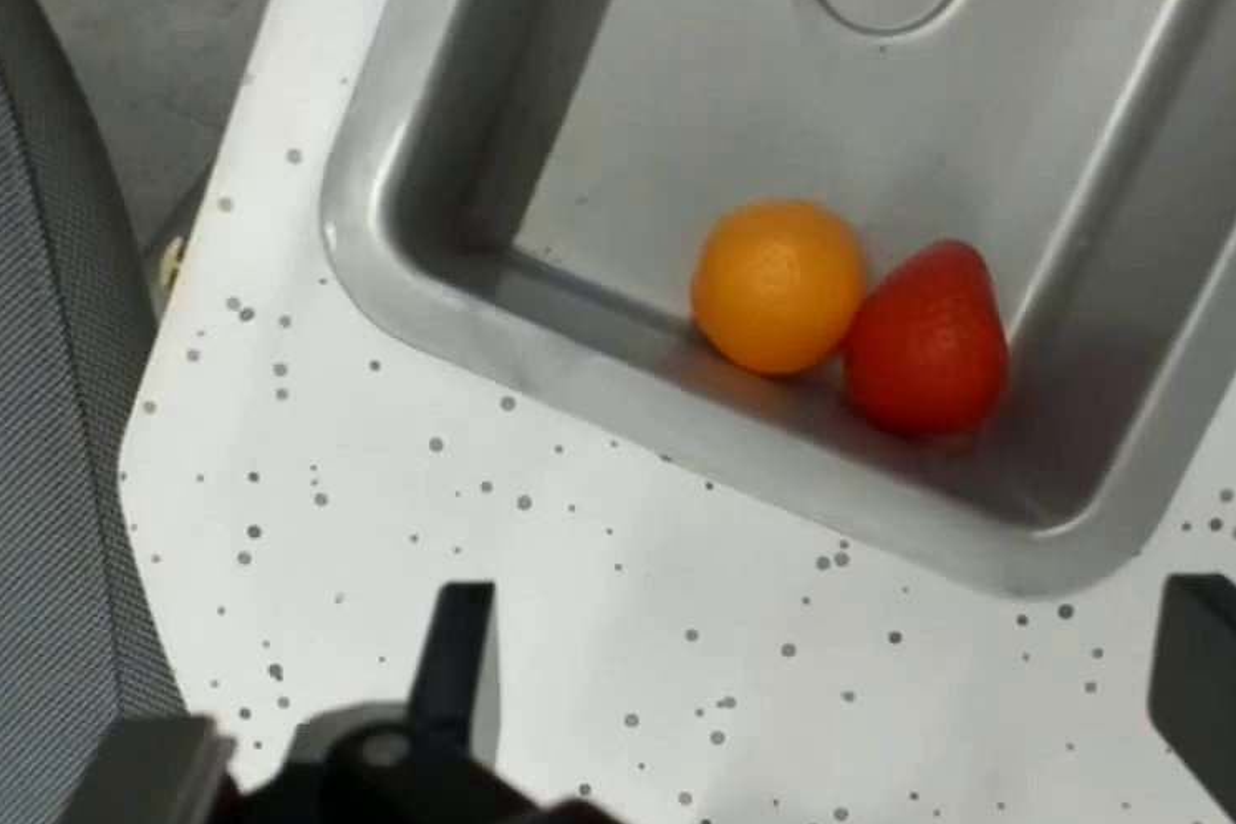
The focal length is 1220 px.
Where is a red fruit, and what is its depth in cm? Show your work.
Pixel: (927, 339)
Endpoints: (911, 256), (934, 440)
Size in pixels = √((934 - 911)² + (440 - 256)²) = 185 px
True size ≈ 4.1 cm
Depth = focal length · true size / size in pixels = 1220 · 4.1 / 185 = 27.0 cm
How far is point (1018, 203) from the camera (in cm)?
28.4
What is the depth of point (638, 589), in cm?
26.0
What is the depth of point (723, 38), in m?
0.285
